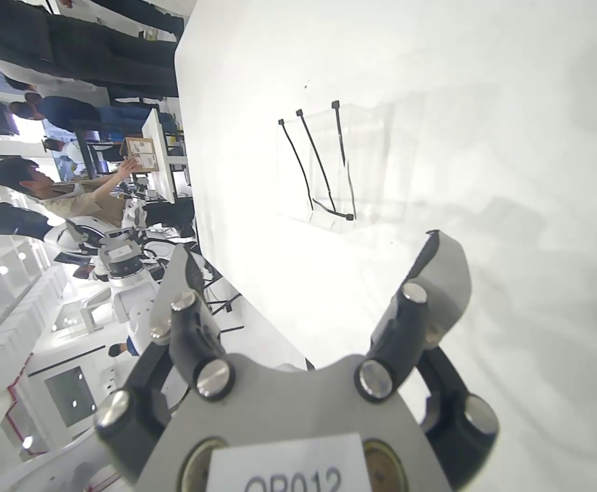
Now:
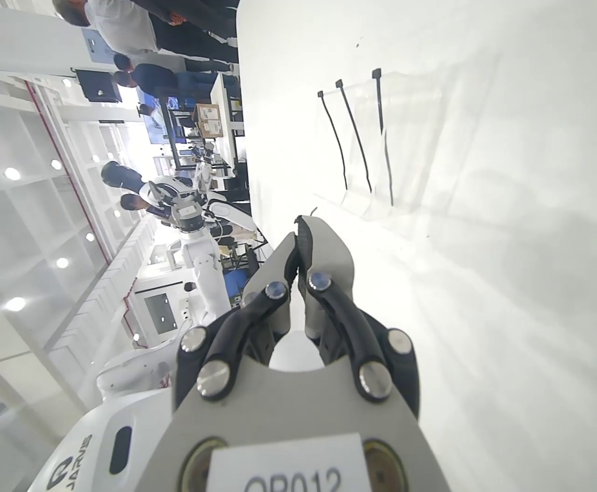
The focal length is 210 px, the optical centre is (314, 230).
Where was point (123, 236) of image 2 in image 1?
[12, 299]
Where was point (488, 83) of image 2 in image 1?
[418, 118]
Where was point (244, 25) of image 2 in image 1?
[186, 63]
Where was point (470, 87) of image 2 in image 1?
[405, 121]
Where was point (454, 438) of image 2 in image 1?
hidden
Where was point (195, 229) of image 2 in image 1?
[130, 273]
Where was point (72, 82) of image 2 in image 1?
out of view
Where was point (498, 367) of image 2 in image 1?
[466, 344]
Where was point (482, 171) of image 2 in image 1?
[425, 183]
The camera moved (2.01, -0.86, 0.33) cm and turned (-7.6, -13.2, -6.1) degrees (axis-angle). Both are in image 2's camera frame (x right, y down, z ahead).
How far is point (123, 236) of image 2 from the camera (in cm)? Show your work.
Match in image 1: (12, 299)
Lens distortion: too large to triangulate
Estimated depth ~ 464.9 cm
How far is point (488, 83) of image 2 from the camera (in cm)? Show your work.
Match in image 1: (418, 118)
Lens distortion: small
Without the rotation = (418, 118) rotated by (7.6, 13.2, 6.1) degrees = (519, 72)
Parallax in x = 519 - 488 = 31 px
Pixels from centre = 519 - 314 = 205 px
Depth = (focal length * move right - pixels from centre * move ahead) / parallax = (210 * 2.01 - 205 * 0.33) / 31 = (422.1 - 67.65) / 31 = 354.45 / 31 = 11.4 cm
